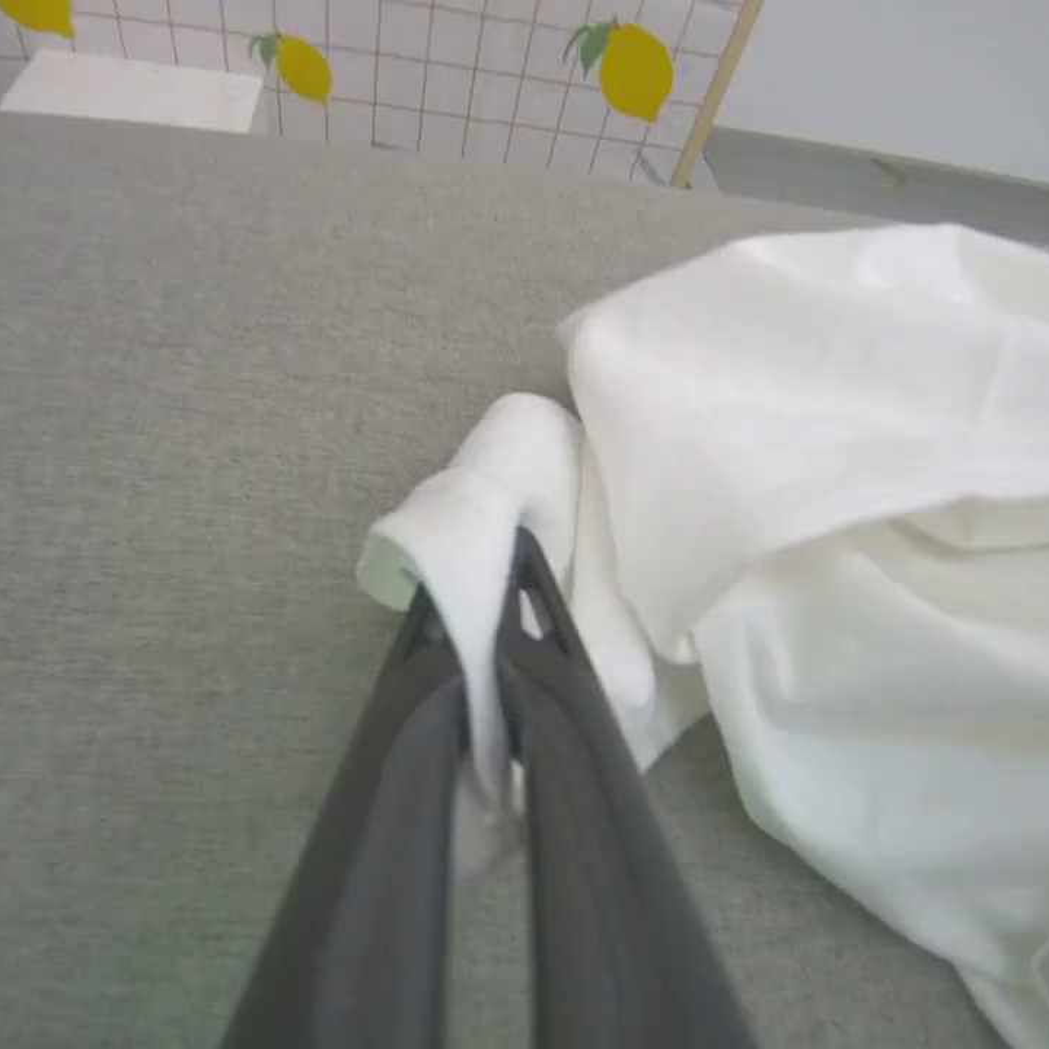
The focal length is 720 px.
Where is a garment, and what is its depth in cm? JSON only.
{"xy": [963, 497], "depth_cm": 11.9}
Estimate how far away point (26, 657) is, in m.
0.148
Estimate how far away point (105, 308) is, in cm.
20.9
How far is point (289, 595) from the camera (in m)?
0.165
